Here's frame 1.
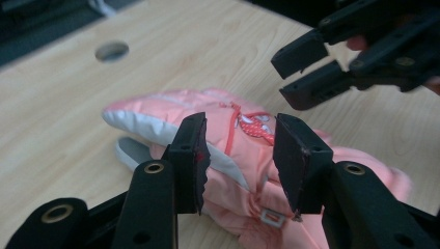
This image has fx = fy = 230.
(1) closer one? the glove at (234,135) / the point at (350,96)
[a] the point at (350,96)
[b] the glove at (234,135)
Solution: b
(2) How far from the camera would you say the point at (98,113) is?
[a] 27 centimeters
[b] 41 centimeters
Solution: a
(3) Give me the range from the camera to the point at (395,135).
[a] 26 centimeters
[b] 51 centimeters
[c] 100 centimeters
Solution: a
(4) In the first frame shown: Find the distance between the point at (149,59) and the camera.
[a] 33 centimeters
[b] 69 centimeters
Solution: a
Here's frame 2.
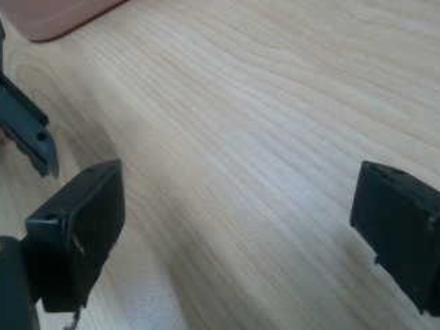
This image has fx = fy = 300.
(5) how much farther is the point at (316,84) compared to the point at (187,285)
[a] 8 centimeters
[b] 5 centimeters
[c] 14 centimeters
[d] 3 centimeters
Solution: b
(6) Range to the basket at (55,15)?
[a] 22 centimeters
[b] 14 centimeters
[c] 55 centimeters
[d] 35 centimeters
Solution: a
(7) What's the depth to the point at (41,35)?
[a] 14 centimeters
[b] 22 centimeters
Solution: b
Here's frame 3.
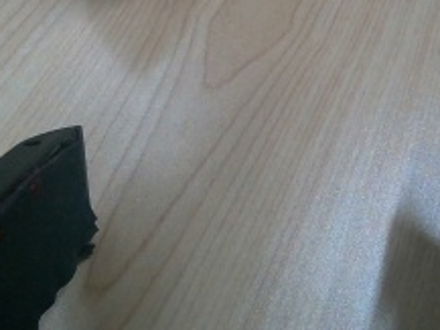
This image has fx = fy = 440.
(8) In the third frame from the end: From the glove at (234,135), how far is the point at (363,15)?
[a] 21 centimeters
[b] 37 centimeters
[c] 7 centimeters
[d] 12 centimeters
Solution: d
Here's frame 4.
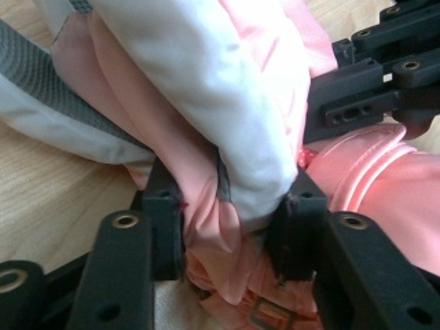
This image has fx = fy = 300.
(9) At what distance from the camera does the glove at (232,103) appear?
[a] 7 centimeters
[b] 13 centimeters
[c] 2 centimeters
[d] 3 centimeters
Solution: a
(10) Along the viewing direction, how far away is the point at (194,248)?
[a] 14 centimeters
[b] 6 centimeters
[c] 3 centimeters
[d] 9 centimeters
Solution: d
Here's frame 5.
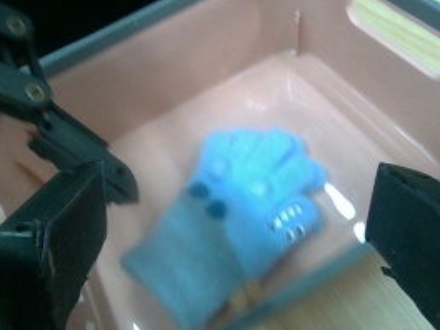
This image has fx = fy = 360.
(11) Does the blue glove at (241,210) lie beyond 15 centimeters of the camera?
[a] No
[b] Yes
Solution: b
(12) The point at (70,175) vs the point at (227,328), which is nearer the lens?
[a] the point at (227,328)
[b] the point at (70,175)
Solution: b
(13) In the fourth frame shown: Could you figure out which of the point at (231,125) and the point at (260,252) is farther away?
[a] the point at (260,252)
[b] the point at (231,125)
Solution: a
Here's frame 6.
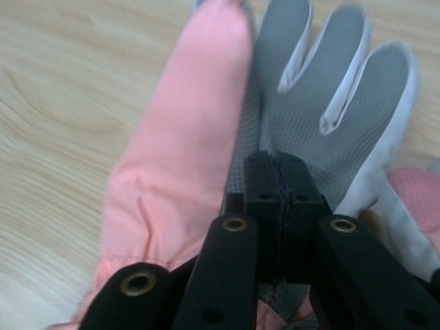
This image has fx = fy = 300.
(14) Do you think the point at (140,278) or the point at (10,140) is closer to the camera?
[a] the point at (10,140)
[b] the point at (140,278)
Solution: b
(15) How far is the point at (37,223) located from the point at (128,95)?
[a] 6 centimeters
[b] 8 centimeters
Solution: b
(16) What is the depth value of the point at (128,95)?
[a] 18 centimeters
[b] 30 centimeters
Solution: a
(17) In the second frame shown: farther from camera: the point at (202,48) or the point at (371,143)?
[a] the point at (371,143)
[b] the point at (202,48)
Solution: b
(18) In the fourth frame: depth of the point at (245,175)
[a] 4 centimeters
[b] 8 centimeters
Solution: b
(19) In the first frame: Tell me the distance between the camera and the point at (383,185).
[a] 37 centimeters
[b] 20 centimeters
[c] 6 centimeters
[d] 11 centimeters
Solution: c
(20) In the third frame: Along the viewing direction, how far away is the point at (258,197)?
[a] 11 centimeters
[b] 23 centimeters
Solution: a
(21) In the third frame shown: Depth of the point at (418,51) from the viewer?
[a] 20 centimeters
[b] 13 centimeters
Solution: b
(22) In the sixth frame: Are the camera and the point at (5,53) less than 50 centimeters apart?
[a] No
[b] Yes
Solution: b
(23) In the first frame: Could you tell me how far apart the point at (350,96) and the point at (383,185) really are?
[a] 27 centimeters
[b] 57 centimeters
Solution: a
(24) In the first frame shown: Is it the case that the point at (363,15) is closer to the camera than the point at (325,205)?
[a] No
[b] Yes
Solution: a
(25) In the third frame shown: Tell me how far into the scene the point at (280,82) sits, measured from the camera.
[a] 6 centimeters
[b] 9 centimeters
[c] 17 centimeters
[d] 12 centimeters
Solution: d
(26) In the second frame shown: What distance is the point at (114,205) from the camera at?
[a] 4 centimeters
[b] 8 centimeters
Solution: b
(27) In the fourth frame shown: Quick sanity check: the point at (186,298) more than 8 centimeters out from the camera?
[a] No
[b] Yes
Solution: b
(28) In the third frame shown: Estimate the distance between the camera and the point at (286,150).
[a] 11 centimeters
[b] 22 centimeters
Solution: a
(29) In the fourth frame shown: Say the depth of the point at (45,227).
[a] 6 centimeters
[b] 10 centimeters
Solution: b
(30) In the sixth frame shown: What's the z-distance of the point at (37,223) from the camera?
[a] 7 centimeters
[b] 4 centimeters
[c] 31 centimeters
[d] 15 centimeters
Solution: d
